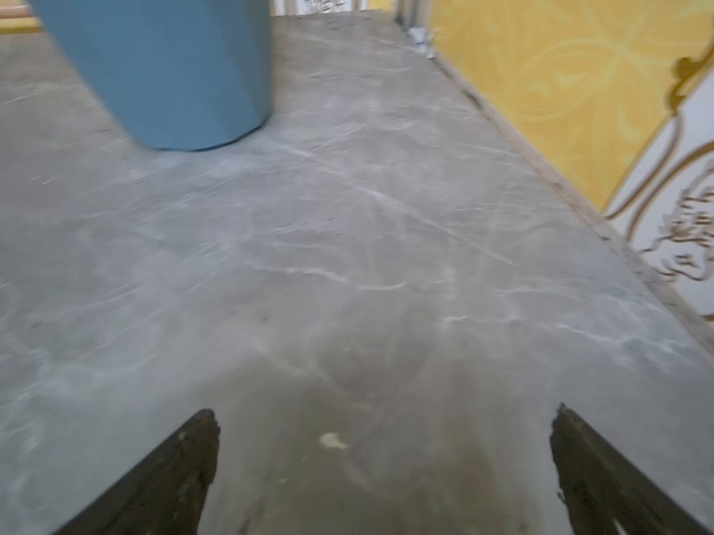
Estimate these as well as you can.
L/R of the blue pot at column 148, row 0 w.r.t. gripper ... Left
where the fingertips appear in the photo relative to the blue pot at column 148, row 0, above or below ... Below
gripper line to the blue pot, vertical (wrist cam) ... 11 cm up
